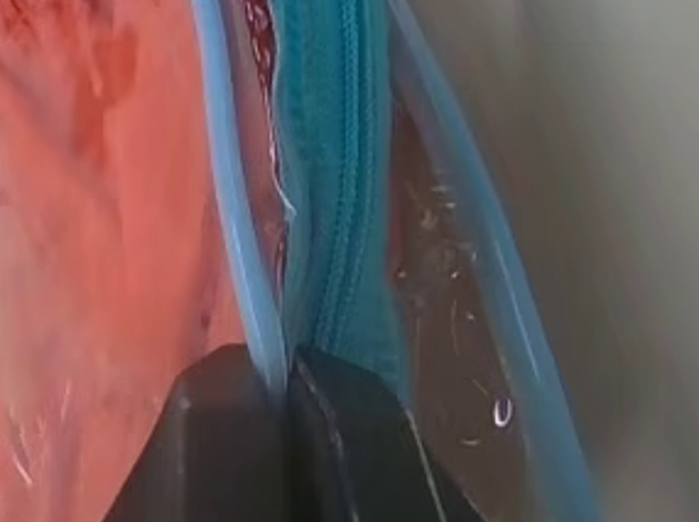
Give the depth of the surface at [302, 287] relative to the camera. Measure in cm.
9.2 cm

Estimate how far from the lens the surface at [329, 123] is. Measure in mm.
96 mm

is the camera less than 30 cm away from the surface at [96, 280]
yes

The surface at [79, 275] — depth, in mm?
134 mm

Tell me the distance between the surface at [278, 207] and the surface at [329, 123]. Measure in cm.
1.0 cm

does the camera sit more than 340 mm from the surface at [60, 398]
no

